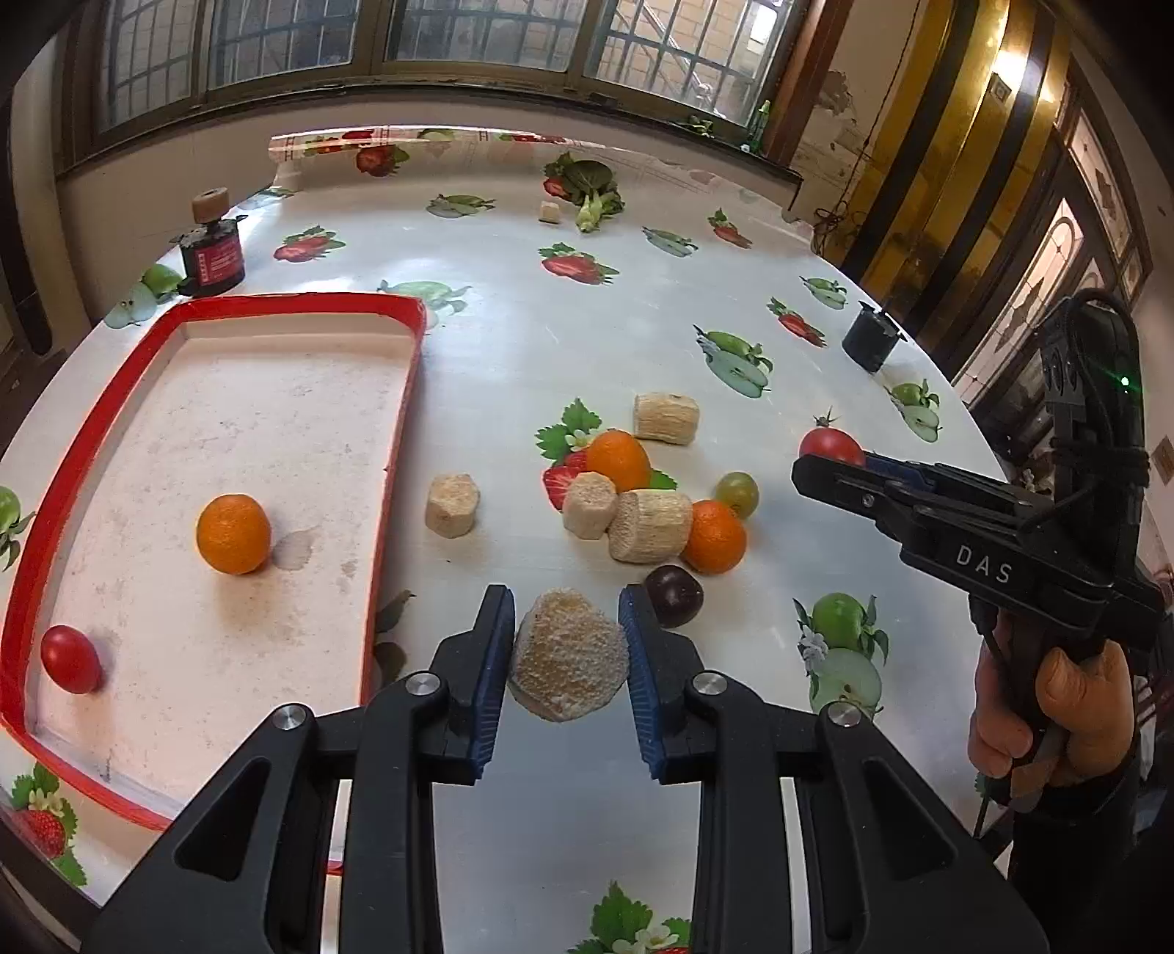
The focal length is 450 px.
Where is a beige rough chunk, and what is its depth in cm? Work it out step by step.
Pixel: (650, 528)
Opposite edges: (650, 489), (650, 563)
Span in the image = 563 - 489 = 74 px
Actual span ≈ 3.3 cm
Distance from the camera = focal length * actual span / span in the image = 450 * 3.3 / 74 = 20.1 cm
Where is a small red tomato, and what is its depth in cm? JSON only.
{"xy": [825, 442], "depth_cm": 18.0}
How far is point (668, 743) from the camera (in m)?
0.066
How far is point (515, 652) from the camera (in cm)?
10.0
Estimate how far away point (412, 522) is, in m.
0.199
